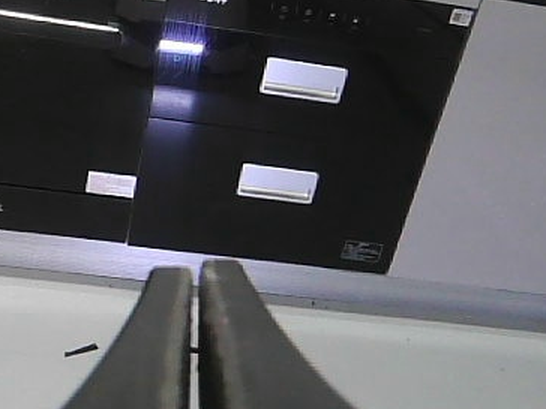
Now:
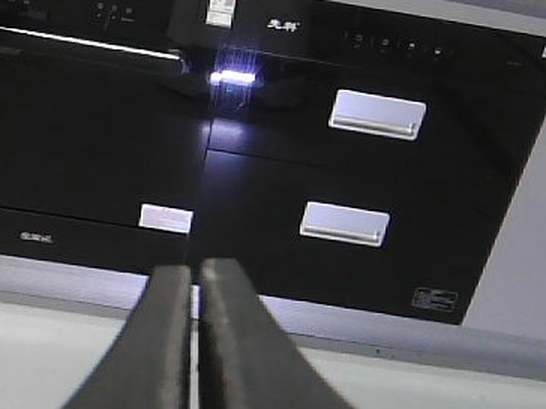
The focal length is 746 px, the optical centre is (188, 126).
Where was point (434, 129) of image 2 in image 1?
[355, 92]
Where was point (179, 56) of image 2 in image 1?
[118, 28]
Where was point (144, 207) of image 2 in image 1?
[91, 174]
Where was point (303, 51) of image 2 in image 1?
[234, 22]
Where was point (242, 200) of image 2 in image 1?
[182, 164]
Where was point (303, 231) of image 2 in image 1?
[240, 192]
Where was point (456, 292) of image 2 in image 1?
[382, 244]
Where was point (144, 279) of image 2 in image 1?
[93, 243]
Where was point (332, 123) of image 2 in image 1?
[262, 89]
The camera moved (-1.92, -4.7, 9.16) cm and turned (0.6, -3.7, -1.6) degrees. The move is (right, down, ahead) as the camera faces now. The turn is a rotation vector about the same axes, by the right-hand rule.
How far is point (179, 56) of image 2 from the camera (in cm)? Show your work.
Same point in image 1: (118, 28)
Lens distortion: small
With the camera's turn undone = (118, 28) rotated by (-0.6, 3.7, 1.6) degrees = (169, 35)
Shift in y = 35 - 56 = -21 px
Pixels from centre = 35 - 126 = -91 px
Depth = (focal length * move down - pixels from centre * move ahead) / shift = (746 * (-4.7) - (-91) * 9.16) / (-21) = (-3506.2 - (-833.56)) / (-21) = -2672.64 / (-21) = 127.3 cm
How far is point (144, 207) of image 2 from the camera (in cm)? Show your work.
Same point in image 1: (91, 174)
Lens distortion: small
With the camera's turn undone = (91, 174) rotated by (-0.6, 3.7, 1.6) degrees = (138, 179)
Shift in y = 179 - 207 = -28 px
Pixels from centre = 179 - 126 = 53 px
Depth = (focal length * move down - pixels from centre * move ahead) / shift = (746 * (-4.7) - 53 * 9.16) / (-28) = (-3506.2 - 485.48) / (-28) = -3991.68 / (-28) = 142.6 cm
